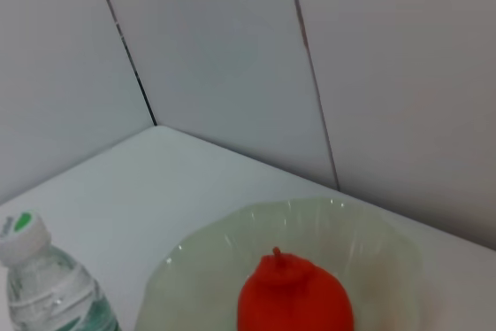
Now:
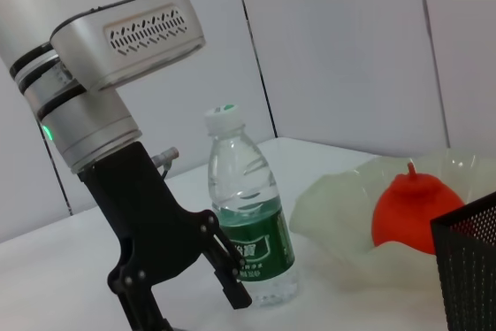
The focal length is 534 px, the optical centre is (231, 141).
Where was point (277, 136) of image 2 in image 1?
[155, 124]
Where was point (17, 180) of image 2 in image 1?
out of view
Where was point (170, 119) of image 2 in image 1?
[19, 122]
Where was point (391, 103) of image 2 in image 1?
[269, 108]
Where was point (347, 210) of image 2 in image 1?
[214, 279]
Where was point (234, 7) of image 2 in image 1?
out of view
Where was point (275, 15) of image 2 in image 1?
out of view
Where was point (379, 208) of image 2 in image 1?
[245, 301]
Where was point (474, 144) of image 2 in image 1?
[358, 165]
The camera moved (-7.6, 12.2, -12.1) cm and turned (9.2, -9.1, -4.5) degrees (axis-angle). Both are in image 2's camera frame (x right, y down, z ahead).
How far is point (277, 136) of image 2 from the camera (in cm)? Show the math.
Same point in image 1: (155, 124)
Lens distortion: small
Corrected for the turn = (155, 124) rotated by (-9.2, 9.1, 4.5) degrees = (238, 207)
Disparity in y = 207 - 136 = 71 px
Pixels from centre = 207 - 141 = 66 px
Depth = (focal length * move down - pixels from centre * move ahead) / disparity = (534 * 12.2 - 66 * (-12.1)) / 71 = (6514.8 - (-798.6)) / 71 = 7313.4 / 71 = 103.0 cm
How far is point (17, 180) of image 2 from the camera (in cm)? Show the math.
Same point in image 1: out of view, so can't triangulate
Estimated depth ≈ 85.1 cm
